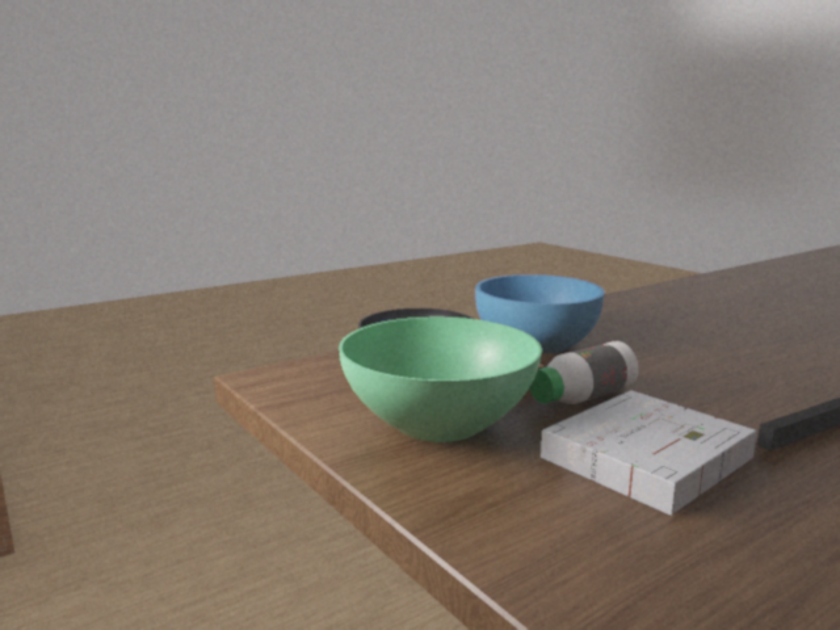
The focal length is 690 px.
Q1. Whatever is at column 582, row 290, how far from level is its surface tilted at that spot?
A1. About 86°.

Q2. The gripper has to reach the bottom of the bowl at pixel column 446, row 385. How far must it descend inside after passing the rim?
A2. About 66 mm.

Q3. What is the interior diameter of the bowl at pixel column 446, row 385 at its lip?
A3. About 157 mm.

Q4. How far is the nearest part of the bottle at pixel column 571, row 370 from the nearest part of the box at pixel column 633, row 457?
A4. About 27 mm.

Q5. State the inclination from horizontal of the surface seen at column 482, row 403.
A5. About 68°.

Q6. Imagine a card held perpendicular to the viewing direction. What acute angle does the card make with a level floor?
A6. About 74°.

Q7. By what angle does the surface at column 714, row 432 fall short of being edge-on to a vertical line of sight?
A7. About 90°.

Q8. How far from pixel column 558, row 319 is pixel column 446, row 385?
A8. About 257 mm.

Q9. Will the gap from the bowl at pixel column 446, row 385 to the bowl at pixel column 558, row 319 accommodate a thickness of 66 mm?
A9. Yes.

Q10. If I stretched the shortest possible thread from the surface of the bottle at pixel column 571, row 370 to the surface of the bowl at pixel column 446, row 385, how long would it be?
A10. About 17 mm.

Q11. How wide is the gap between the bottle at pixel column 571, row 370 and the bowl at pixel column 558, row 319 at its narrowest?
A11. About 56 mm.

